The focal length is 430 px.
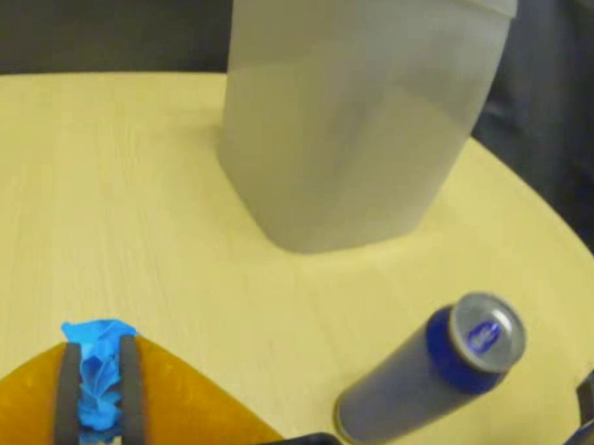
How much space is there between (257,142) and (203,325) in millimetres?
177

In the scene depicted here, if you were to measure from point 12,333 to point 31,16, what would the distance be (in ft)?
1.867

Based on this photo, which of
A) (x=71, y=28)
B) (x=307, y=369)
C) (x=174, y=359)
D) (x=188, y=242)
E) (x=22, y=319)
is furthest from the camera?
(x=71, y=28)

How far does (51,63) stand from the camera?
21.48 inches

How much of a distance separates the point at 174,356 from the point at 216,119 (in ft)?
1.419

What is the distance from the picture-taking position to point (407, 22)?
0.242 meters

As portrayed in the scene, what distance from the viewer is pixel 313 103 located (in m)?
0.283

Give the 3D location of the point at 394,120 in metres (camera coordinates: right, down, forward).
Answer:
(0.077, -0.077, 0.297)

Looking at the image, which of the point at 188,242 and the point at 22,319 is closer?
the point at 22,319

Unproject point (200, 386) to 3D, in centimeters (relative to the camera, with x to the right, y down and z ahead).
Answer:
(-2.4, 5.6, 11.6)

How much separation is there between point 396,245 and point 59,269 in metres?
0.306

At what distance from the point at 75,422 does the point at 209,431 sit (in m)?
0.034

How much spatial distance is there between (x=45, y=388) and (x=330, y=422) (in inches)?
8.04

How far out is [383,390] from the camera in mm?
221

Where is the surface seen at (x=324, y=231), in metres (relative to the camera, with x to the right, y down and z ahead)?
(0.023, 0.009, 0.352)

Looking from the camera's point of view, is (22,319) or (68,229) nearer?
(22,319)

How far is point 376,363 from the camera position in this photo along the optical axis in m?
0.298

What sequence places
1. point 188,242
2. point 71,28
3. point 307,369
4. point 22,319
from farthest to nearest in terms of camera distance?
point 71,28
point 188,242
point 307,369
point 22,319

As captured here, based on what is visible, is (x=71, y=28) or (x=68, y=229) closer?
(x=68, y=229)

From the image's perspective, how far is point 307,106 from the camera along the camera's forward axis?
0.288 m

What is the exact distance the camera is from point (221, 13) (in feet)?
2.076

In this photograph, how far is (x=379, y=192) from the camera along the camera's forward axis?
0.351 metres

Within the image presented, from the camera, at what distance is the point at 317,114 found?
0.931ft
